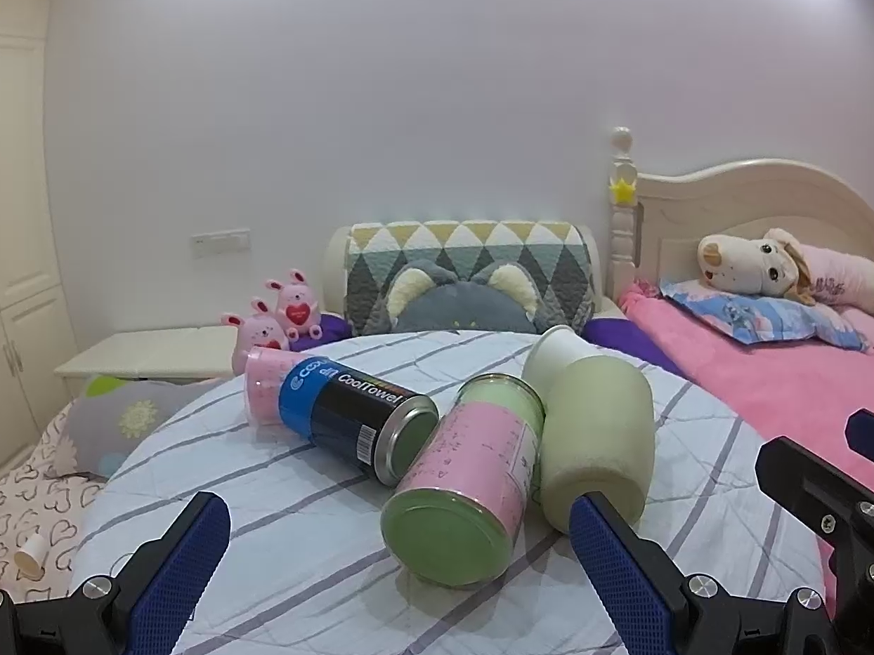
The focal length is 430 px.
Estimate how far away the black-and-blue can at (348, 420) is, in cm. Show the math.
Physical size ≈ 5.8 cm
Endpoints: (331, 451), (374, 377)
Size in the image = √((374 - 331)² + (451 - 377)²) = 86 px
Depth = focal length × physical size / size in the image = 430 × 5.8 / 86 = 29.0 cm
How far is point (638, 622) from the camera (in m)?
0.069
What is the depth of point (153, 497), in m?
0.271
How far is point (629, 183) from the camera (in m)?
1.016
